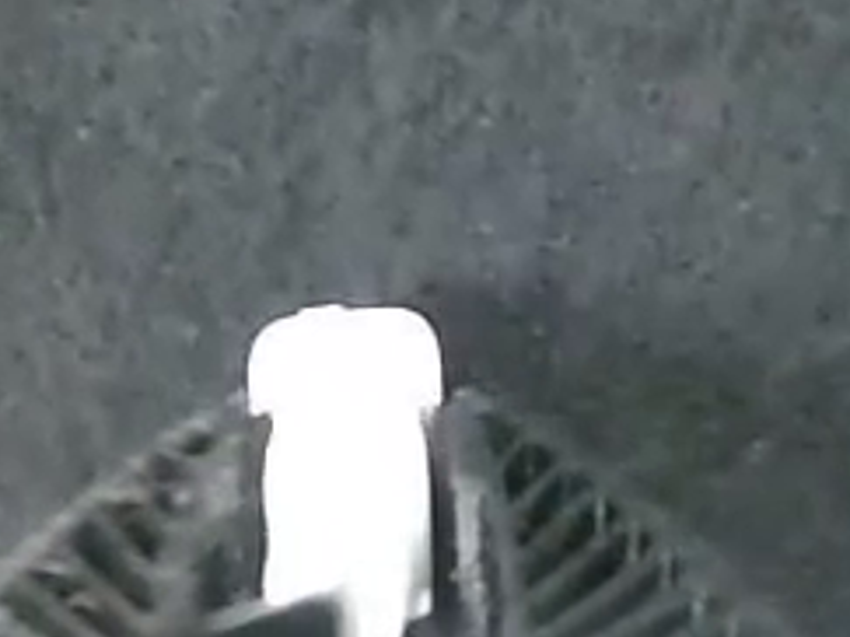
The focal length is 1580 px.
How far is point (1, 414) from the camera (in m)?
0.138
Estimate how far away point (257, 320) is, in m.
0.136
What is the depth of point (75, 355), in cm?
13.8
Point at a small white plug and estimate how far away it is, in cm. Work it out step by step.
Position in the image: (344, 383)
Edges: (264, 495), (428, 495)
Apparent size = 428 - 264 = 164 px
Real size ≈ 1.3 cm
Depth = focal length × real size / apparent size = 1580 × 1.3 / 164 = 12.5 cm
